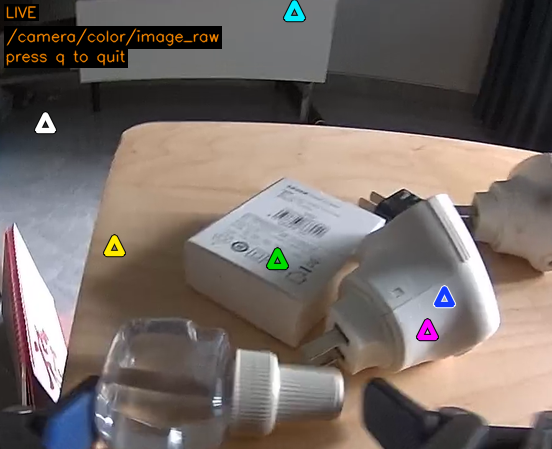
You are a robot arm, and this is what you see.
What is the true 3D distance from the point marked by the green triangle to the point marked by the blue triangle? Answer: 6.5 cm
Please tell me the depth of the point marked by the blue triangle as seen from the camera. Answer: 15.0 cm
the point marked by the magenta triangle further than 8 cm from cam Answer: yes
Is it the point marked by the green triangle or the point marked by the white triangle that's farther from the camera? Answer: the point marked by the white triangle
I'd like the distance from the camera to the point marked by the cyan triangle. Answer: 96.8 cm
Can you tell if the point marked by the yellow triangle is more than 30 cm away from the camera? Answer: no
